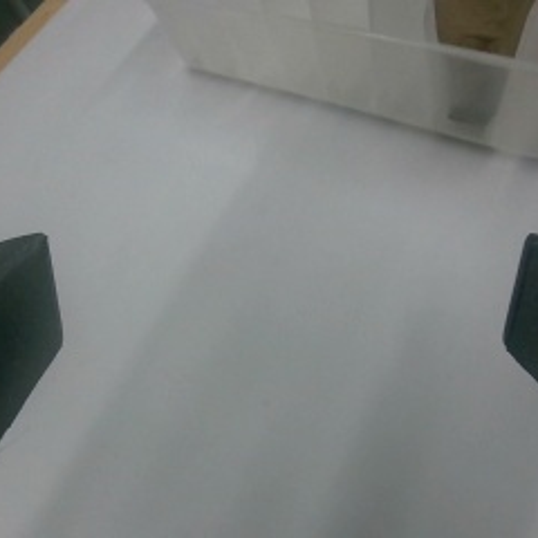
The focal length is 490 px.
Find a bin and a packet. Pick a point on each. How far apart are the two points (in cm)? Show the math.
Bin: pixel (494, 95), depth ~ 17.2 cm
Packet: pixel (478, 21), depth ~ 15.9 cm
Gap in the image plane ~ 2.3 cm
Depth gap = 17.2 - 15.9 = 1.3 cm
Distance = sqrt(gap in the image plane**2 + depth gap**2) = sqrt(2.3**2 + 1.3**2) = 2.6 cm
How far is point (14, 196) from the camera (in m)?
0.277
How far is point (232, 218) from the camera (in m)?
0.225
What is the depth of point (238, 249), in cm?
21.6
